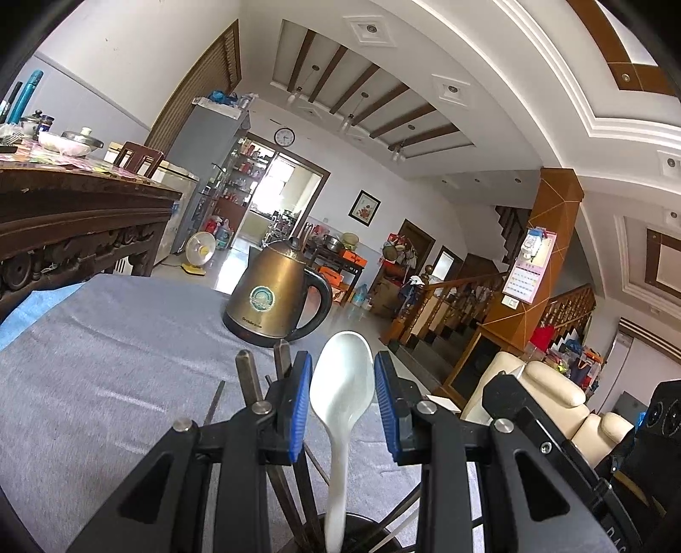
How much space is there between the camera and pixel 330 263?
15.073 ft

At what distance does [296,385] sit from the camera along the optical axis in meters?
0.095

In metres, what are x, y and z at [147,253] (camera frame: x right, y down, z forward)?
(-0.669, -0.135, 0.722)

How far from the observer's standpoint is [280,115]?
3.822 metres

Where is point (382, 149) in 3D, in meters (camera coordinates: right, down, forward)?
(0.743, -2.503, 4.050)

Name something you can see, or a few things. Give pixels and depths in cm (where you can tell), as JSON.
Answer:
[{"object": "white spoon", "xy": [340, 383], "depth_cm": 12.7}, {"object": "dark carved wooden table", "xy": [63, 212]}, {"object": "grey cloth-covered table", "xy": [106, 361]}, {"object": "dark cup", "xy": [361, 533]}, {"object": "cream armchair", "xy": [548, 383], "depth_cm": 123.9}, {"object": "bronze electric kettle", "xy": [277, 298], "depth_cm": 52.3}]

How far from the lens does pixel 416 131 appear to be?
10.043 ft

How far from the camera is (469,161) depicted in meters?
2.959

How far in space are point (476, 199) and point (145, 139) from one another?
531.2 cm

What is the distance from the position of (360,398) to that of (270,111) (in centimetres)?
504.3

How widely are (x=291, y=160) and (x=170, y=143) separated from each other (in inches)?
97.99

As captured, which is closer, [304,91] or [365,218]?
[304,91]

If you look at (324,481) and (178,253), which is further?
(178,253)

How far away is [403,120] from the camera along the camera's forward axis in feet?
9.423

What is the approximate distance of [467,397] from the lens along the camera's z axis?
206.2 cm

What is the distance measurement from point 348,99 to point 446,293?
10.124ft

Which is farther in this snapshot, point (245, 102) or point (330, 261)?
point (330, 261)

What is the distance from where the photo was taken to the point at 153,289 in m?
0.473
